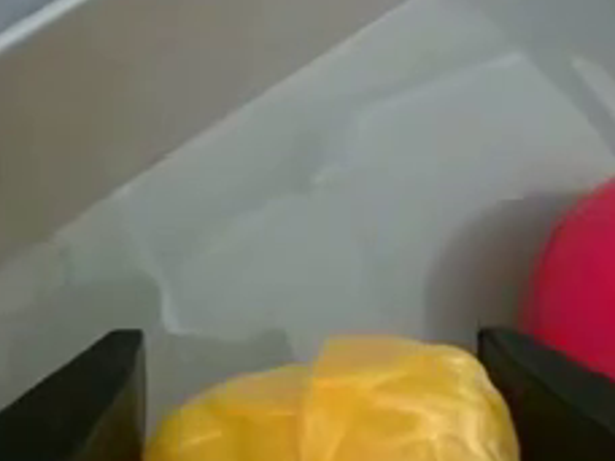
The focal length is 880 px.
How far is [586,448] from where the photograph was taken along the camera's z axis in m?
0.081

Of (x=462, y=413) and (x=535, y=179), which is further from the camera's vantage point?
(x=535, y=179)

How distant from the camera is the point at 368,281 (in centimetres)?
17.0

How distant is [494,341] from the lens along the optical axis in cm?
10.3

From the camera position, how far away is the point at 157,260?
6.28 inches

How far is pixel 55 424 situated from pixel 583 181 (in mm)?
139

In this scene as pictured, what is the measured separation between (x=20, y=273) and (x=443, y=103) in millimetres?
90

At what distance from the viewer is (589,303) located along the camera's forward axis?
5.49 inches

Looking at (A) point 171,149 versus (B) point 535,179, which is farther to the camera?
(B) point 535,179

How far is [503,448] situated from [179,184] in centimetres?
9.3

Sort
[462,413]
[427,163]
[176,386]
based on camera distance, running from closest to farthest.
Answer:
1. [462,413]
2. [176,386]
3. [427,163]

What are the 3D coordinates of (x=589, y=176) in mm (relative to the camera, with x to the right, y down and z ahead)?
(58, -11, 187)

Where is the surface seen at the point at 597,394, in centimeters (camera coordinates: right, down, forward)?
(2.7, 1.6, 8.7)

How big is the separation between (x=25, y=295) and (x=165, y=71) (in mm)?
54

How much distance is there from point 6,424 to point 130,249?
0.085m

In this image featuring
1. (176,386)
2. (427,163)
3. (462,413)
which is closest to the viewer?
(462,413)

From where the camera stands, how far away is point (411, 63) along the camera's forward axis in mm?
181

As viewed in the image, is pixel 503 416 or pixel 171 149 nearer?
pixel 503 416

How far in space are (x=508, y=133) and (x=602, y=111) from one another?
0.023 meters

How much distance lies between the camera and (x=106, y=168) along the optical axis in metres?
0.149

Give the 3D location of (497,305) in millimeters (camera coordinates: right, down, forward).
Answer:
(37, 15, 176)

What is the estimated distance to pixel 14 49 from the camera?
0.271 feet

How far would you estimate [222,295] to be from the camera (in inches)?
6.38
